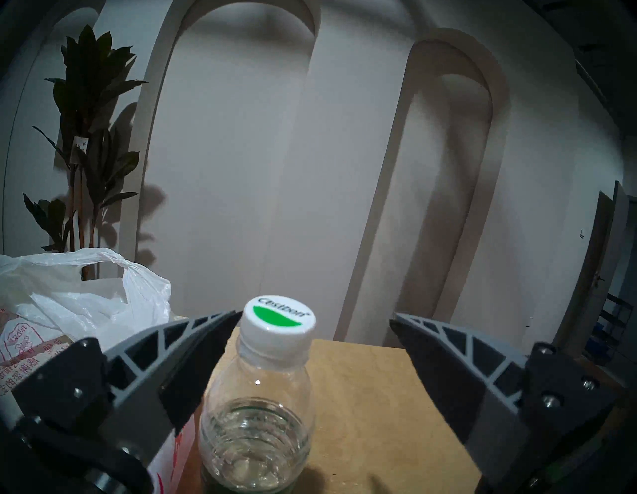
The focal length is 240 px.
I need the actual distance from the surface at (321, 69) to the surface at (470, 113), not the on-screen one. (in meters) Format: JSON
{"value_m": 1.09}

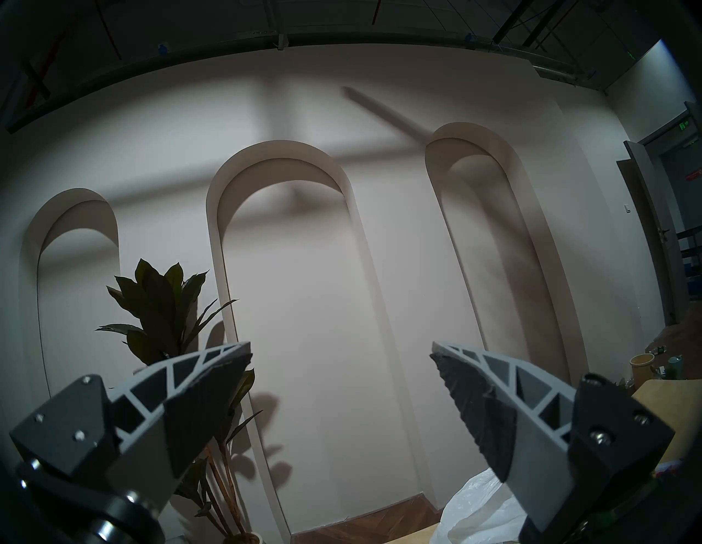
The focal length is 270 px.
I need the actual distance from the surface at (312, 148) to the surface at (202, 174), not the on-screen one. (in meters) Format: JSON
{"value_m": 0.63}

